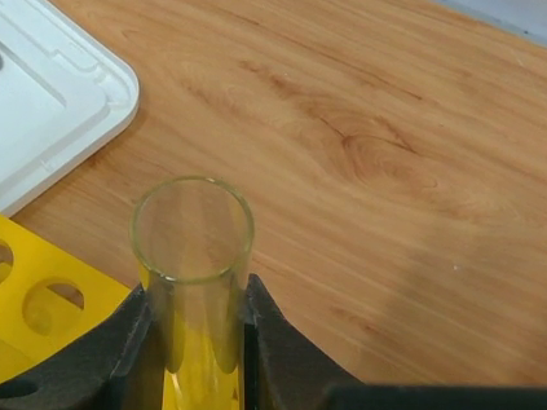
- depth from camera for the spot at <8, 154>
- 31.3 cm
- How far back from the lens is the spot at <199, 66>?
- 37.1 cm
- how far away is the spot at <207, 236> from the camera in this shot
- 12.1 cm
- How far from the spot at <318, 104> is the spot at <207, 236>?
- 26.2 cm
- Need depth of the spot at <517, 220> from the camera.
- 34.6 cm
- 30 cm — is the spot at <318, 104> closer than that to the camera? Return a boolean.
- false
